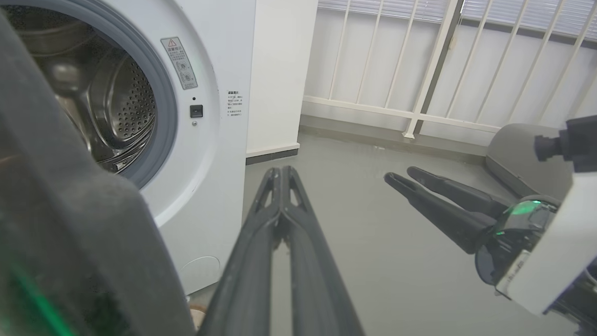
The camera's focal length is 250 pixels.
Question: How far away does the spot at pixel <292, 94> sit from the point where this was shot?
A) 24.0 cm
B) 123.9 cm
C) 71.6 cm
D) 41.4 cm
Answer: B

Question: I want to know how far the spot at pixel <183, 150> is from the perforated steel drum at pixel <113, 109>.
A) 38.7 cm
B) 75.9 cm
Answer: A

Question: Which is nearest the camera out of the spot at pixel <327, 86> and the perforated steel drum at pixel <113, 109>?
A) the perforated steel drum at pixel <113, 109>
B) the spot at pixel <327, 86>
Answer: A

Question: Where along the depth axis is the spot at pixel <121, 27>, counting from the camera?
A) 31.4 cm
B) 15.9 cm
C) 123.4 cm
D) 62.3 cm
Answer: A

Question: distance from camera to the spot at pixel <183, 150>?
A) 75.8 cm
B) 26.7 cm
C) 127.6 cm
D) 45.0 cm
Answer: D

